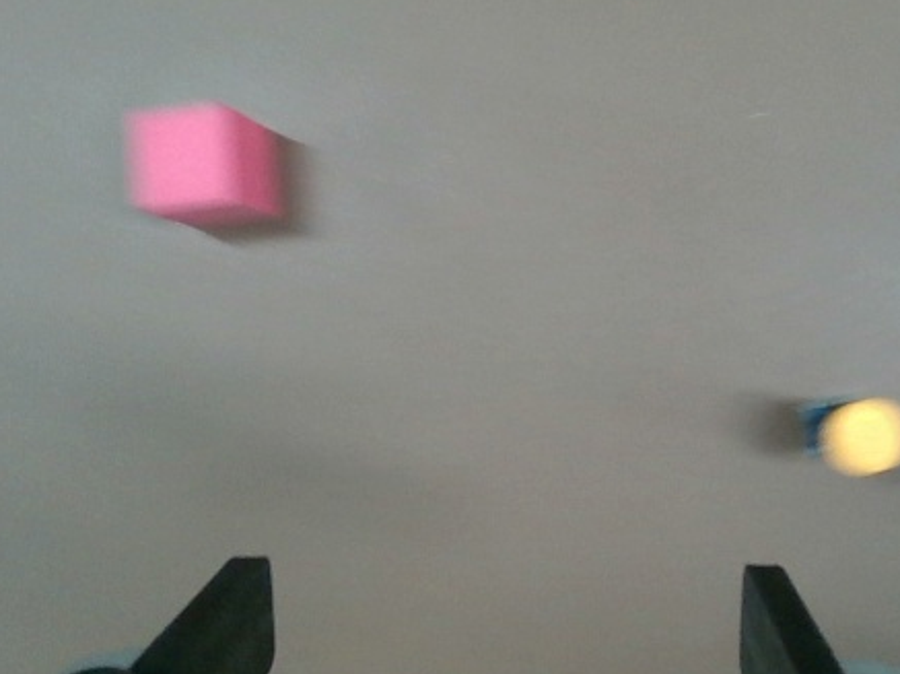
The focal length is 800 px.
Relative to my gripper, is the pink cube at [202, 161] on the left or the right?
Left, as far as I can tell.
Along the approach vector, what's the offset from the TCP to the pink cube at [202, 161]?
Looks like 31.6 centimetres.
